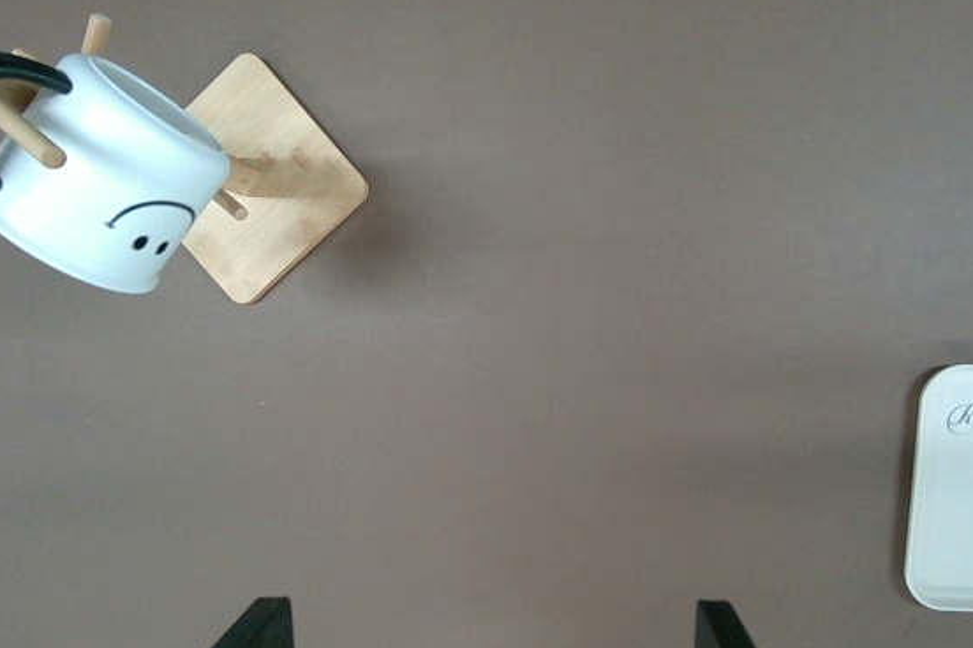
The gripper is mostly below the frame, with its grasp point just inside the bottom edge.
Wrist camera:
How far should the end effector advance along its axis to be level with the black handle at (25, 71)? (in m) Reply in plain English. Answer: Along the gripper's pointing direction, the black handle at (25, 71) lies ahead of the fingertips by 0.151m.
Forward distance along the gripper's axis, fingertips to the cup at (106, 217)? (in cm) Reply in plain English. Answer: The remaining forward travel before the fingers are even with the cup at (106, 217) is 17.4cm.
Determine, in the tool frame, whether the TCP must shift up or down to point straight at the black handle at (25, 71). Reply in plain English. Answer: To aim directly at the black handle at (25, 71), the end effector must shift, in its own frame, up.
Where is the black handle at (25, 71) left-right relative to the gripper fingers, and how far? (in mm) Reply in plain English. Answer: The sideways correction needed to align the end effector with the black handle at (25, 71) is 216mm left.
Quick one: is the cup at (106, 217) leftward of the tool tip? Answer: yes
